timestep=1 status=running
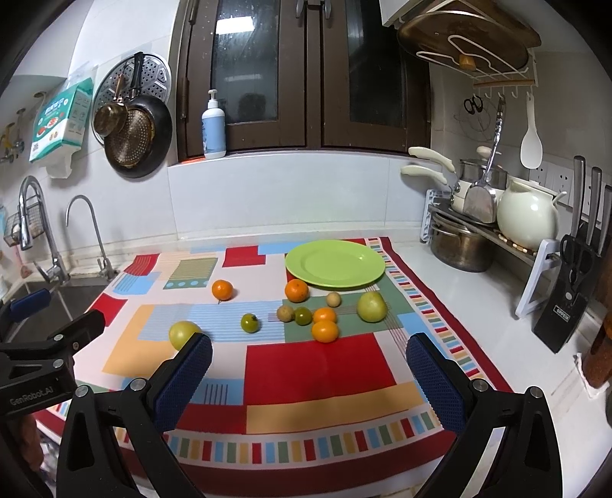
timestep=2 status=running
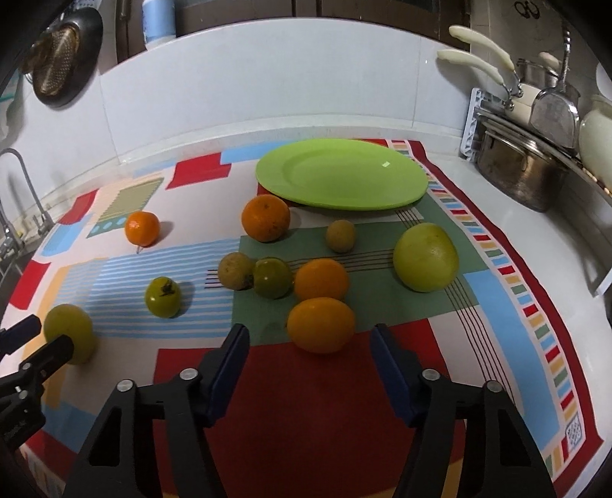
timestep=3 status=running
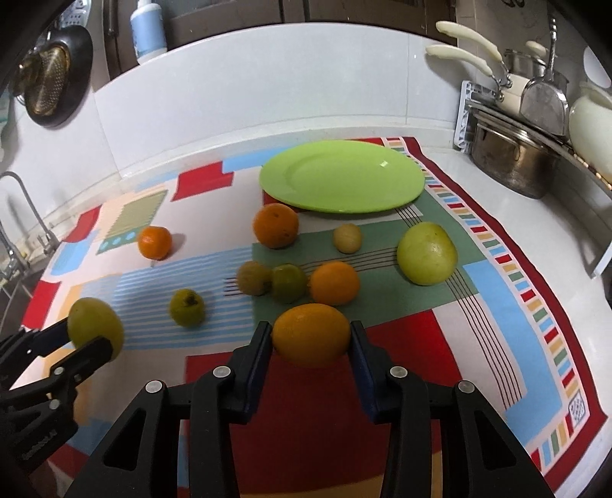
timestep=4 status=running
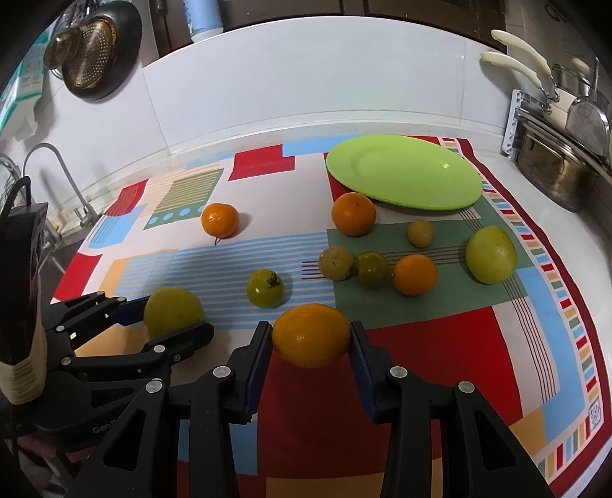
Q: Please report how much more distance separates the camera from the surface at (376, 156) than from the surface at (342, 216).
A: 11.9cm.
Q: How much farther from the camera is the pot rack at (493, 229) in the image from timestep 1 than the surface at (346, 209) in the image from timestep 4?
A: 20.7cm.
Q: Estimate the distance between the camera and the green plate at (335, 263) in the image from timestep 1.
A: 53.3cm.
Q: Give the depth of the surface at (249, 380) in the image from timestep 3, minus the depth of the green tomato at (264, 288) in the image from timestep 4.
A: -8.8cm.
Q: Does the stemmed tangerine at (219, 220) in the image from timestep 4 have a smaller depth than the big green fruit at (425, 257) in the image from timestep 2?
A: No.
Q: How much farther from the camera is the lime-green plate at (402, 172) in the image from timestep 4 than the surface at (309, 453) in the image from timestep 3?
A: 18.7cm.
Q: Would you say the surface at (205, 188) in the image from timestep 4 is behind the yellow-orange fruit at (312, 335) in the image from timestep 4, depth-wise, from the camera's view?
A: Yes.
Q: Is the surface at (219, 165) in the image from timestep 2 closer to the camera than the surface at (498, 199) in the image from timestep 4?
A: No.
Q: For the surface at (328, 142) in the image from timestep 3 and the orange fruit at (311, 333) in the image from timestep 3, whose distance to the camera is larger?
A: The surface at (328, 142) in the image from timestep 3.
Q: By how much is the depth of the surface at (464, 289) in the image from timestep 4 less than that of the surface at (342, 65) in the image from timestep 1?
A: 31.6cm.
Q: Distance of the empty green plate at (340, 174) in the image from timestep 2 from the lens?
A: 28.9cm.
